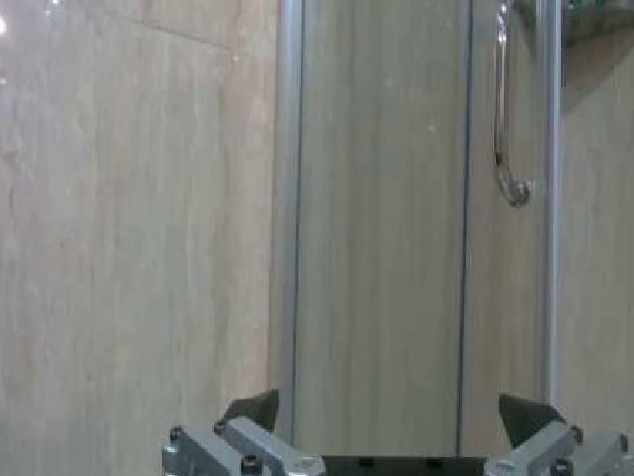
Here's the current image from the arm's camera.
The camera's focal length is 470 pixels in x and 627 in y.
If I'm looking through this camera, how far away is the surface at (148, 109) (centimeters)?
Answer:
64.9
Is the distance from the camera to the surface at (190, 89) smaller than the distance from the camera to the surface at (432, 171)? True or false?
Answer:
False.
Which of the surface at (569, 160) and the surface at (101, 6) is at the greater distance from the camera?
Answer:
surface at (569, 160)
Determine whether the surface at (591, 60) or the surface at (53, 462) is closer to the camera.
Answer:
surface at (53, 462)
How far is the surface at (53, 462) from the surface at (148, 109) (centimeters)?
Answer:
35.5
